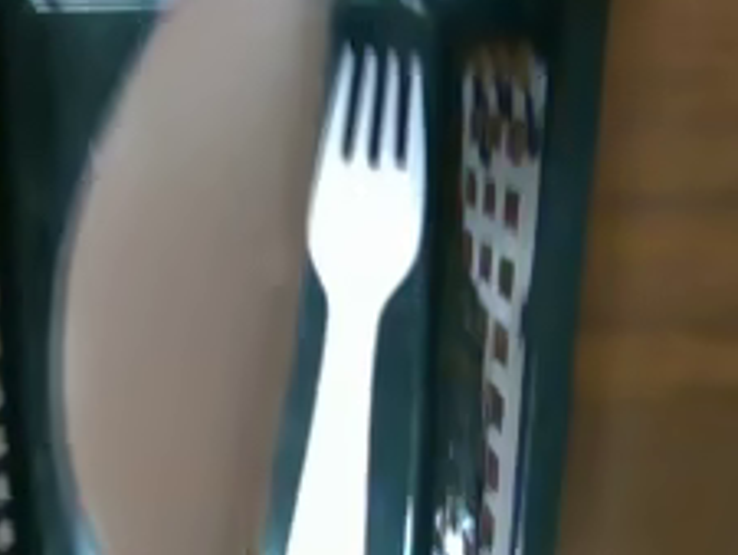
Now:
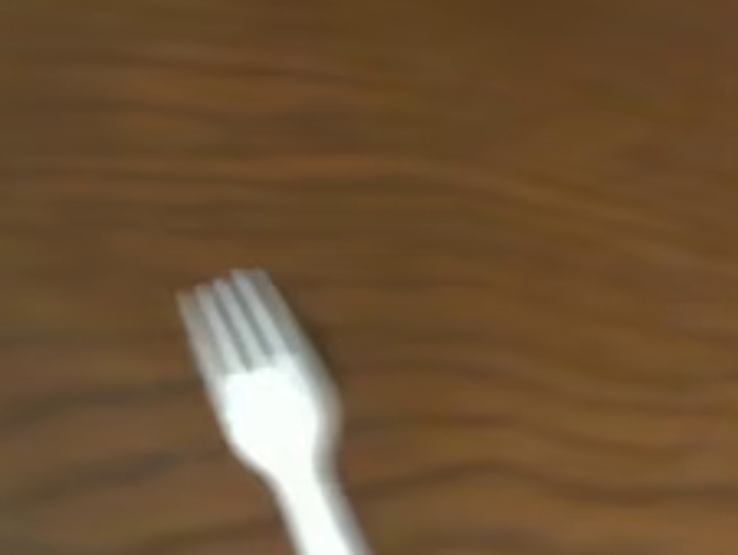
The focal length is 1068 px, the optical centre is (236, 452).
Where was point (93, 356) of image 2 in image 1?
out of view
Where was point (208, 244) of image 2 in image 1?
out of view
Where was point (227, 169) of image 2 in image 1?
out of view
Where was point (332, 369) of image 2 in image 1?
out of view
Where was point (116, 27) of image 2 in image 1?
out of view
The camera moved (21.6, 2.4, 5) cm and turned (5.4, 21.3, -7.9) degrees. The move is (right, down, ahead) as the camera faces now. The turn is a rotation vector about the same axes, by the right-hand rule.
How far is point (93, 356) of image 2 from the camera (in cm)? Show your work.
Match in image 1: out of view, so can't triangulate
Depth ≈ 27.8 cm
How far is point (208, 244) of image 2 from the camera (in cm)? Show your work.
Match in image 1: out of view, so can't triangulate
Depth ≈ 27.7 cm
